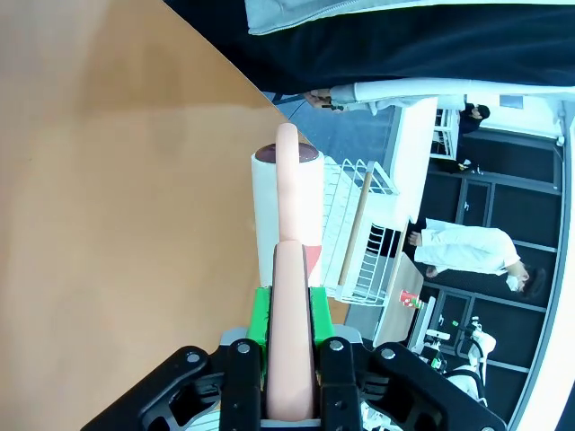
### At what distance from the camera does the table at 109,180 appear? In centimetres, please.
34.0

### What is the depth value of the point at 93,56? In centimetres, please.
28.7

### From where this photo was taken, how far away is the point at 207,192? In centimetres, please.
47.4

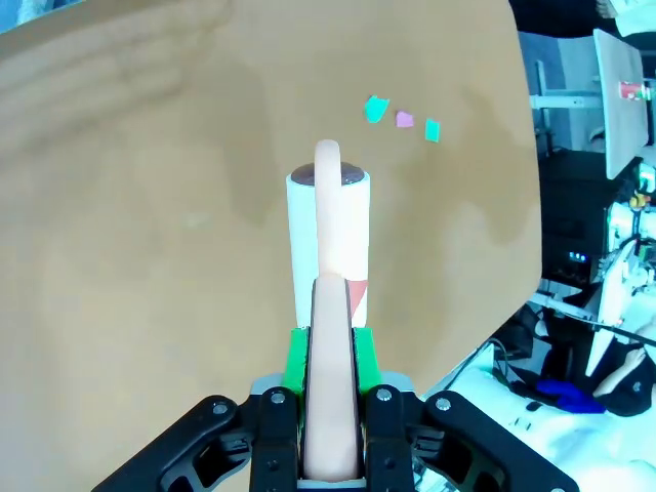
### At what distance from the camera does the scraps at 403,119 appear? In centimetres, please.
40.8

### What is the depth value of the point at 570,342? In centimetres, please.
179.8

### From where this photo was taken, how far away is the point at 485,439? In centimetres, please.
8.3

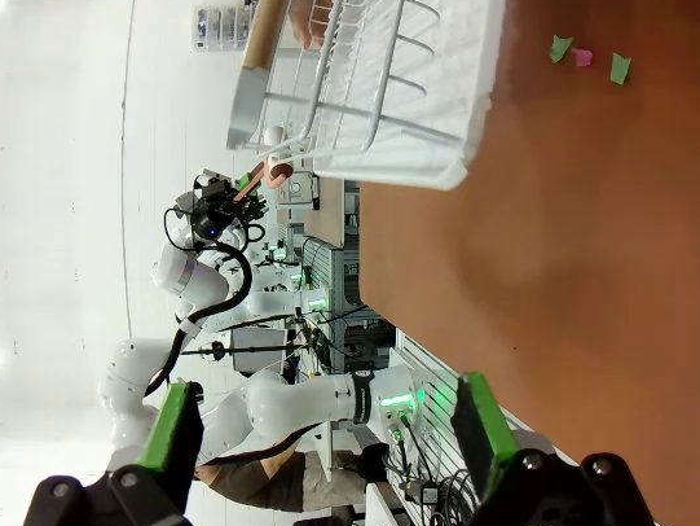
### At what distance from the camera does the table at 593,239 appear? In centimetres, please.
42.0

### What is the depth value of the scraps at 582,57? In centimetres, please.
39.9

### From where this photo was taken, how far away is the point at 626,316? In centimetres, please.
37.0

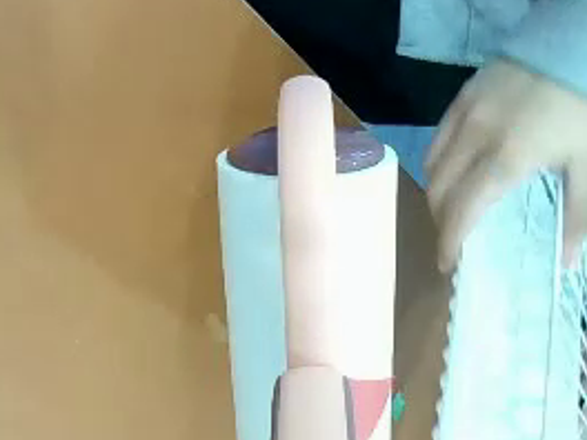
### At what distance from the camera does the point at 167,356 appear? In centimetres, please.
52.7

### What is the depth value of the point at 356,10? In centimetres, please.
65.7

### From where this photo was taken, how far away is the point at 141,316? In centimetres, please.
50.5

